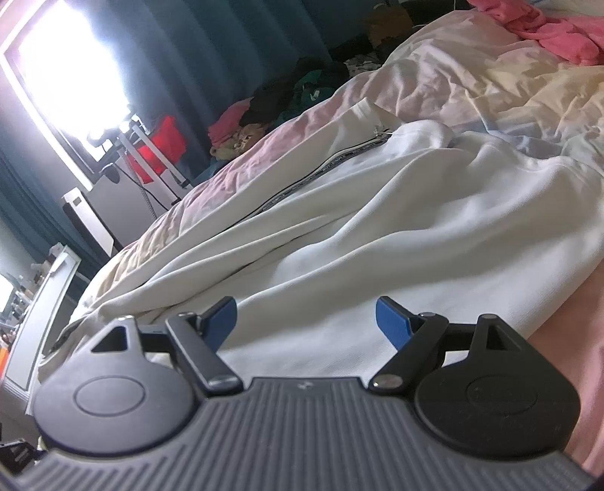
What's the distance from my viewpoint to the point at (357, 22)? A rough figure will do. Write numbers in words. one hundred thirty centimetres
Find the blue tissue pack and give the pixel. not in frame
Locate the white jacket with one point. (378, 233)
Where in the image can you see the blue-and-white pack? no blue-and-white pack visible
